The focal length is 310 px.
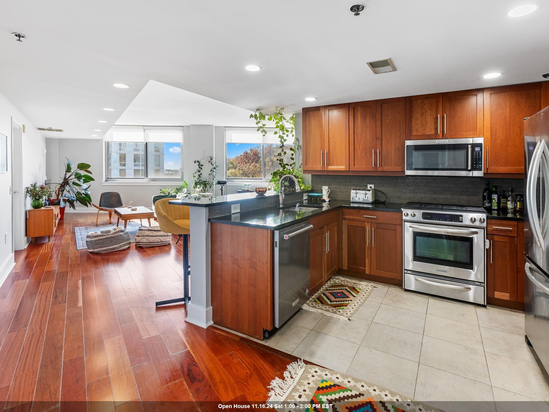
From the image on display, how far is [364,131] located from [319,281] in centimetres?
195

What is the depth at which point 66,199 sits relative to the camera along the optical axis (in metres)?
6.97

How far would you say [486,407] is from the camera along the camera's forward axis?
5.66ft

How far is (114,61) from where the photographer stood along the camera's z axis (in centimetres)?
261

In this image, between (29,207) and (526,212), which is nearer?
(526,212)

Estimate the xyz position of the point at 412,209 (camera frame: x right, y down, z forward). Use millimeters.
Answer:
(1485, 33, 3316)

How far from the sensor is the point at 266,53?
7.72ft

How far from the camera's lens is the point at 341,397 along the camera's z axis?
1.80 metres

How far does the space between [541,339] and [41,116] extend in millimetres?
7128

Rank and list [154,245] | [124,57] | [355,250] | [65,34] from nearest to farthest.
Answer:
[65,34]
[124,57]
[355,250]
[154,245]

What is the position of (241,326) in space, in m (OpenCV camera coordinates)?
(-0.27, 0.98, 2.52)

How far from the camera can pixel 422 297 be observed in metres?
3.28

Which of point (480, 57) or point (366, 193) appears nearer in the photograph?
point (480, 57)

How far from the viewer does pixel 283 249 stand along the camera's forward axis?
8.02 ft

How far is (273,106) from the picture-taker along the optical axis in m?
4.19

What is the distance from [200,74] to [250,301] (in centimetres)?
205

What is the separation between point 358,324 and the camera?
2.67 metres

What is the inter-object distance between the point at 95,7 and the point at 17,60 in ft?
5.06

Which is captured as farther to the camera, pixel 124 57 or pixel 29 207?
pixel 29 207

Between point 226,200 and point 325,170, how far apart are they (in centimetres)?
183

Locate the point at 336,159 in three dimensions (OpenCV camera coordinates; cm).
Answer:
(83, -62, 410)

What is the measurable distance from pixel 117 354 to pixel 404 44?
3015 millimetres

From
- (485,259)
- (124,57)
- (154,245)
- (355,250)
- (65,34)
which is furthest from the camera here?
(154,245)
